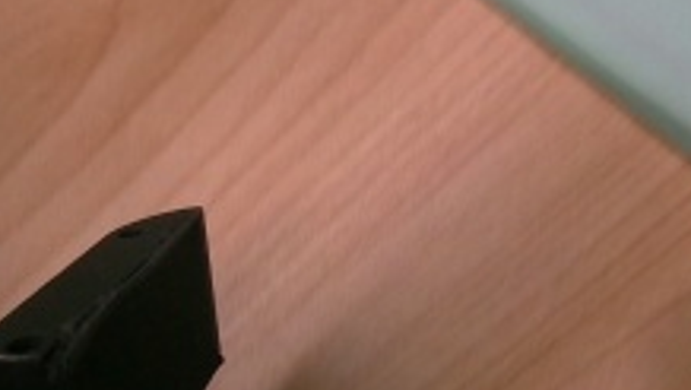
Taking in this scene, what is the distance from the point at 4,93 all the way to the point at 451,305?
10.3 cm

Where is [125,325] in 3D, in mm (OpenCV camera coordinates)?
(-24, 14, 78)

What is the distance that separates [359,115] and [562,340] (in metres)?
0.057

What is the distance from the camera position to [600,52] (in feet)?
0.432

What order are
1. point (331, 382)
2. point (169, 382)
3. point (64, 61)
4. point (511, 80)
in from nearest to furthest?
1. point (169, 382)
2. point (331, 382)
3. point (511, 80)
4. point (64, 61)

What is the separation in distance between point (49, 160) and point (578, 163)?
3.98 inches

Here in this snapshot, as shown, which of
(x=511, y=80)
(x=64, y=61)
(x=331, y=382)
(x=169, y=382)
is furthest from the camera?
(x=64, y=61)

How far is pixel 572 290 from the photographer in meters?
0.111

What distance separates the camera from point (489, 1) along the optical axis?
142 mm

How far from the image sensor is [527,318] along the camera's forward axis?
0.110 metres

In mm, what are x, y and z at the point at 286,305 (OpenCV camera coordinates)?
(-10, 19, 119)

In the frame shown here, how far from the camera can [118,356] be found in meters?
0.076

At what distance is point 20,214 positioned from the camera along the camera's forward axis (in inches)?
5.43

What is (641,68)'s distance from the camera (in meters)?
0.129

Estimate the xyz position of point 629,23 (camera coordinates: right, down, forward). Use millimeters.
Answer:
(57, -34, 134)

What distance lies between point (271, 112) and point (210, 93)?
0.045ft

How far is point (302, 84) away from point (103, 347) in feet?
0.259

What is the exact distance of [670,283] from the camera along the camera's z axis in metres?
0.108

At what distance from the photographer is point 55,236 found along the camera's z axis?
0.134 m

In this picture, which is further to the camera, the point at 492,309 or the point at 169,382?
the point at 492,309

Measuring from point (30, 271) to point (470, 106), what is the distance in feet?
0.282

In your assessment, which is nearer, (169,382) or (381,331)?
(169,382)

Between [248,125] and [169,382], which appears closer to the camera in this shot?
[169,382]
